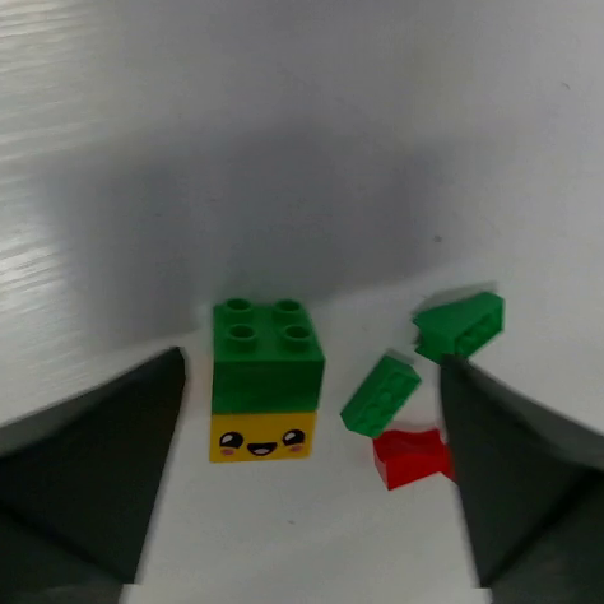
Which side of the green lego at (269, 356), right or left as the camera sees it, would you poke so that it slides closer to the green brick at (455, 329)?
left
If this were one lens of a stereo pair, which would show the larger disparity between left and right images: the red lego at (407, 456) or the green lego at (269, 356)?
the green lego
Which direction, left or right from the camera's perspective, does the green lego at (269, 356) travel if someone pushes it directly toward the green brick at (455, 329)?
right
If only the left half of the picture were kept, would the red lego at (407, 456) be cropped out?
yes
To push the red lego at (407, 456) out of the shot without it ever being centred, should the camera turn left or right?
left
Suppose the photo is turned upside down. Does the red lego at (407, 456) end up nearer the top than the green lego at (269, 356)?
yes
